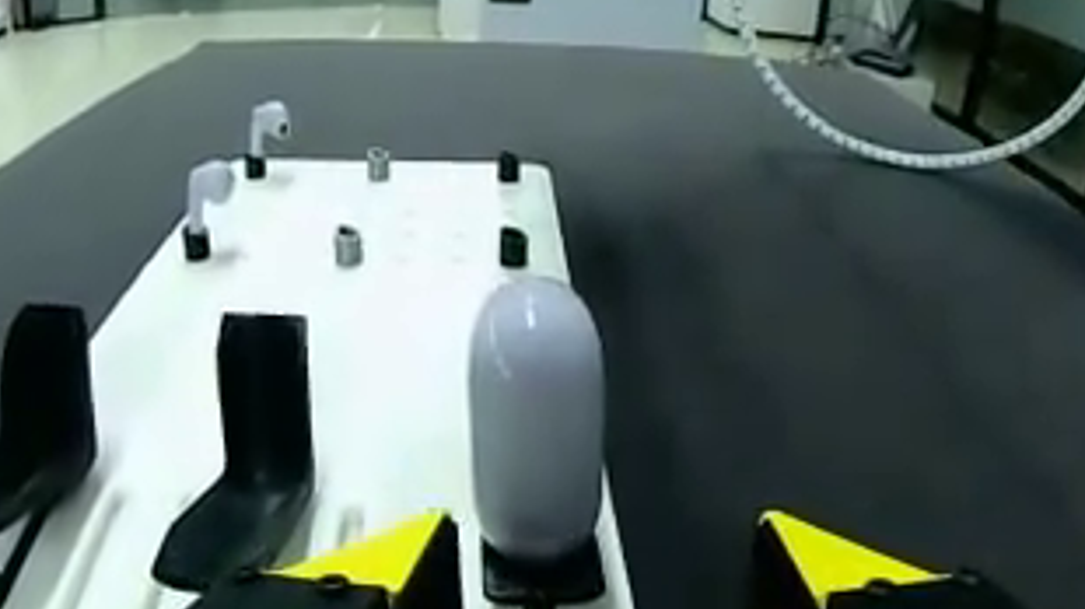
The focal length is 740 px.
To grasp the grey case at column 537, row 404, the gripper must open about 21 mm.
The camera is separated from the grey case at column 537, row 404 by 111 mm.
